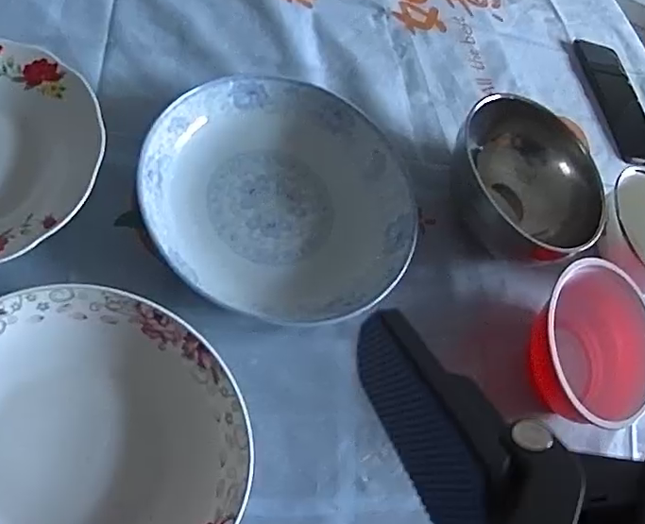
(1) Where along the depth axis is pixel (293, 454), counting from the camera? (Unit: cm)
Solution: Approx. 31.2 centimeters
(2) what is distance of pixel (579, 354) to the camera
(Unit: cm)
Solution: Approx. 41.1 centimeters
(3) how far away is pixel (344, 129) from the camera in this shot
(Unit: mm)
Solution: Approx. 395 millimeters
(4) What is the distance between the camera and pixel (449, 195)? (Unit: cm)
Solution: Approx. 42.9 centimeters
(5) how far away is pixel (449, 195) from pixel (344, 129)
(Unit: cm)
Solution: Approx. 9.7 centimeters
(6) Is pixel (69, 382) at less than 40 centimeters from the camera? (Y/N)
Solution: Y
